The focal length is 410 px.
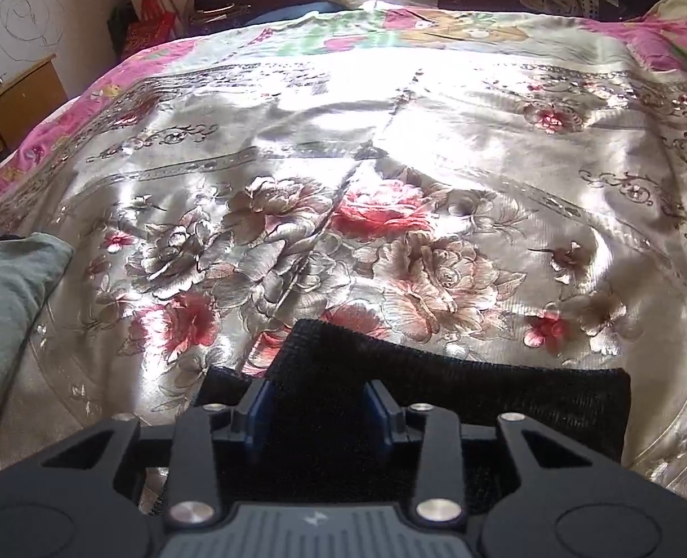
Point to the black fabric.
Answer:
[433,384]

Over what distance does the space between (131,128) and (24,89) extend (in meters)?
1.001

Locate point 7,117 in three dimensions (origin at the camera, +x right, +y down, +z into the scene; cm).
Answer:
(-114.1, -57.5, 102.4)

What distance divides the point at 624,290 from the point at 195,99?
2.211ft

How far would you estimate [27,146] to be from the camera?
2.496ft

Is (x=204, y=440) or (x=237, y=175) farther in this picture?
(x=237, y=175)

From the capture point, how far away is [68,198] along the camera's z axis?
46.3 cm

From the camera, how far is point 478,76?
0.574m

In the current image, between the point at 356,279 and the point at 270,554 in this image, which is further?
the point at 356,279

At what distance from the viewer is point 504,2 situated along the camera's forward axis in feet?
5.043

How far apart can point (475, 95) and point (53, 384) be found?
0.598 metres

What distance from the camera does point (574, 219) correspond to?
1.128 ft

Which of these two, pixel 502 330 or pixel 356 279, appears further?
pixel 356 279

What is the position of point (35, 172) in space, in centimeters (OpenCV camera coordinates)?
(-61.2, -22.3, 66.1)

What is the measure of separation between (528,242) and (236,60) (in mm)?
760

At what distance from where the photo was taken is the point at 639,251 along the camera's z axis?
0.995 feet

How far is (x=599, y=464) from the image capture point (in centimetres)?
6.3

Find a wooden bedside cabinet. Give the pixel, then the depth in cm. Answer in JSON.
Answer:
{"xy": [0, 108], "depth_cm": 98.9}

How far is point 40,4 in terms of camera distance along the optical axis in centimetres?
138.1
